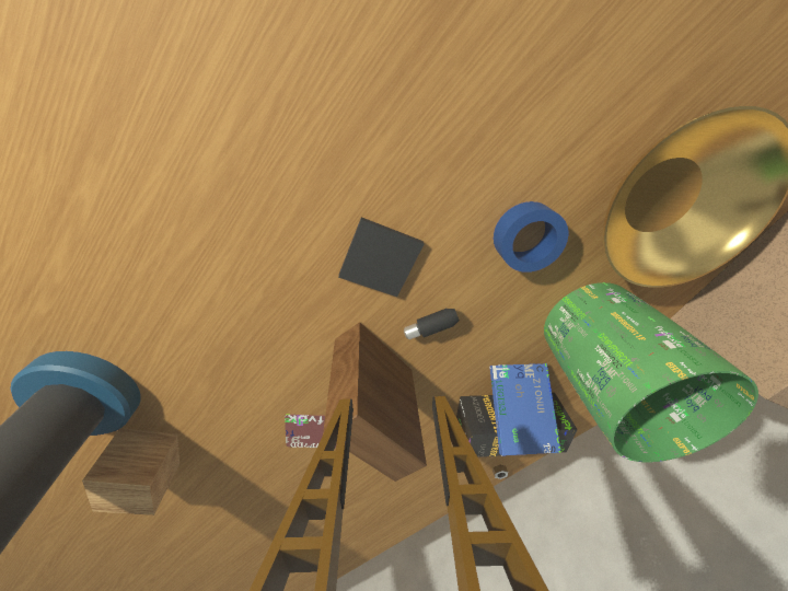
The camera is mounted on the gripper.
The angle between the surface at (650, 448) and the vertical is 0°.
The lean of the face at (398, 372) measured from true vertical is 0°.
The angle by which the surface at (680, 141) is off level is 37°.
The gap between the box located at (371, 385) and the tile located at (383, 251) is 3.8 cm.
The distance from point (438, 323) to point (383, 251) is 7.7 cm.
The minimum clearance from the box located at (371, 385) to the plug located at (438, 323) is 2.4 cm.
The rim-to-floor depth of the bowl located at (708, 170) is 3.0 cm.
